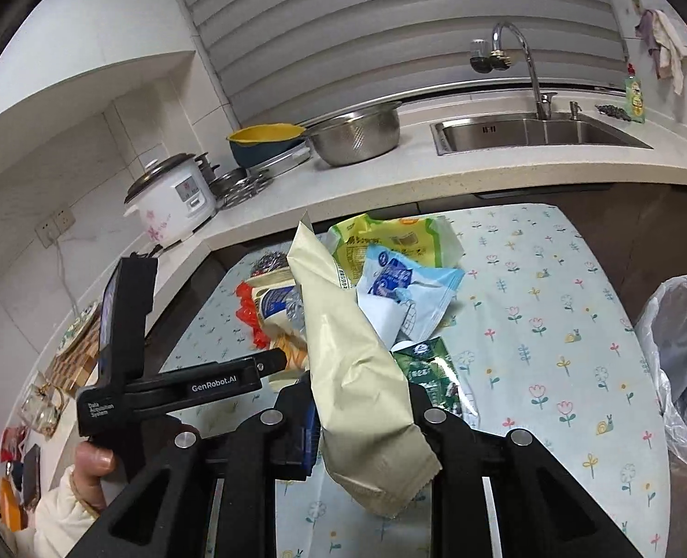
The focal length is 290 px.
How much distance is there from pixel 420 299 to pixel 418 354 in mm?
76

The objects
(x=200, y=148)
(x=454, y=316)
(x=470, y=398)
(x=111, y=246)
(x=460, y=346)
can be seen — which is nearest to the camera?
(x=470, y=398)

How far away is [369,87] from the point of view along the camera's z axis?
86.7 centimetres

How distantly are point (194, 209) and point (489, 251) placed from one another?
2.390 feet

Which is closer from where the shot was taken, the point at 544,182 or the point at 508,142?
the point at 544,182

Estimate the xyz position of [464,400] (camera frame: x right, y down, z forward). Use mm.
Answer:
(90, 91, 187)

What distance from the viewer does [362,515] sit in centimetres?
16.5

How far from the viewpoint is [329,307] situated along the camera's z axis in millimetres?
100

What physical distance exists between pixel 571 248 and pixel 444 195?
23.5 cm

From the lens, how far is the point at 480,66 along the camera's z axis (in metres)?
0.516

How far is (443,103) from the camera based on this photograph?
81.9 centimetres

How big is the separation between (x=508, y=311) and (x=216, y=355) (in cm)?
39.8

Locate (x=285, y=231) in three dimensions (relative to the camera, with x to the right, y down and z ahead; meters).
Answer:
(-0.123, -0.101, 0.596)

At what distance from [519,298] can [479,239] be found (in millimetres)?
133

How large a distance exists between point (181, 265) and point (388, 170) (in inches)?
19.46

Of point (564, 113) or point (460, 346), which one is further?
point (564, 113)

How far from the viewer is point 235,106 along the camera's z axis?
3.263ft

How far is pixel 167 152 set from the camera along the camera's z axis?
103.0 cm

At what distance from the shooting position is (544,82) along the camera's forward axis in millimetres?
656

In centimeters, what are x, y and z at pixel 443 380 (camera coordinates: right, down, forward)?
(7.7, 7.8, 20.2)

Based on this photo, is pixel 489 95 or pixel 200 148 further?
pixel 200 148

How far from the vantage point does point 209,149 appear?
1102 millimetres

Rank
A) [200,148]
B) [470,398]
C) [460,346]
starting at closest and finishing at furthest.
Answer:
[470,398], [460,346], [200,148]
